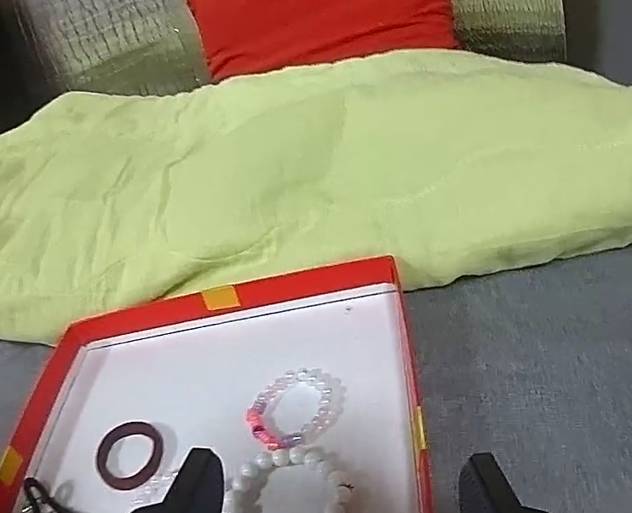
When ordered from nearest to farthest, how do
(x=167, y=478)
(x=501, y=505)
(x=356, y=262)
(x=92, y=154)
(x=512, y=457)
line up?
1. (x=501, y=505)
2. (x=512, y=457)
3. (x=167, y=478)
4. (x=356, y=262)
5. (x=92, y=154)

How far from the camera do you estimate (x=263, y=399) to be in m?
0.310

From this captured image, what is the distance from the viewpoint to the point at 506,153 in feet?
1.146

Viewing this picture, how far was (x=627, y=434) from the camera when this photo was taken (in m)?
0.231

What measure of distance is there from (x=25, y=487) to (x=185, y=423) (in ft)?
0.384

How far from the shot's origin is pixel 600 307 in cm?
31.0

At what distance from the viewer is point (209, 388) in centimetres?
32.9

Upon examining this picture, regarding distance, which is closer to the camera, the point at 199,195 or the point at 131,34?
the point at 199,195

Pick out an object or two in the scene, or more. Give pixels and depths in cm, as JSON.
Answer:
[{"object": "red box", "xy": [418, 429], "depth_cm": 23.5}]

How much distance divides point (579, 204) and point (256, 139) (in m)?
0.259

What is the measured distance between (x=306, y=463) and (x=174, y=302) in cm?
17.1

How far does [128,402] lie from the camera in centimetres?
33.8

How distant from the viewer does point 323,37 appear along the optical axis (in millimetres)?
757

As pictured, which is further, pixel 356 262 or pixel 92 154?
pixel 92 154

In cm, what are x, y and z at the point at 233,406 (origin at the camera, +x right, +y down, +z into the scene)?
(-5.1, 9.1, 31.1)

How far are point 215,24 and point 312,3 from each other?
0.575 ft

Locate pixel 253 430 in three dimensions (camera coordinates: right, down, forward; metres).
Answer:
(-0.037, 0.099, 0.288)

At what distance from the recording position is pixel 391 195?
370mm
